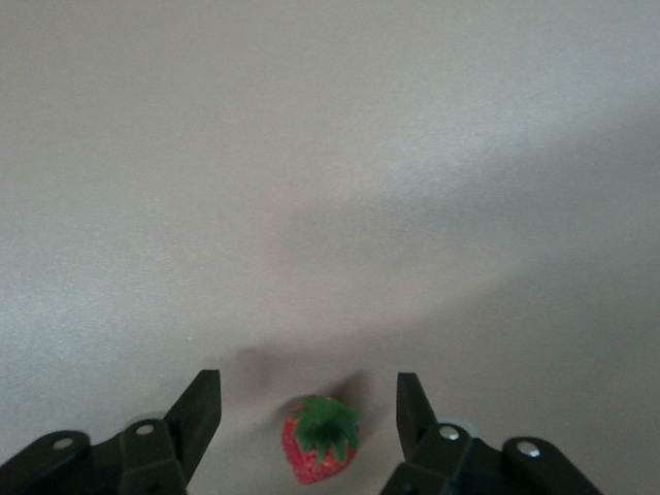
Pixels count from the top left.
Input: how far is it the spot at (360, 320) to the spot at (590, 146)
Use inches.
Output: 5.5 inches.
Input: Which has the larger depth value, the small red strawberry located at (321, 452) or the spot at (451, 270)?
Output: The spot at (451, 270).
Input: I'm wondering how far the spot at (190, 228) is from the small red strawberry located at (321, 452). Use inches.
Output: 4.2 inches.
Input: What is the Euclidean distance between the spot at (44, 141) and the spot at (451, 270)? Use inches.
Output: 7.3 inches.
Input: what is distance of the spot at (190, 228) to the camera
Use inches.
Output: 6.8 inches.
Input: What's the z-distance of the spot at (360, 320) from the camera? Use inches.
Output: 7.0 inches.
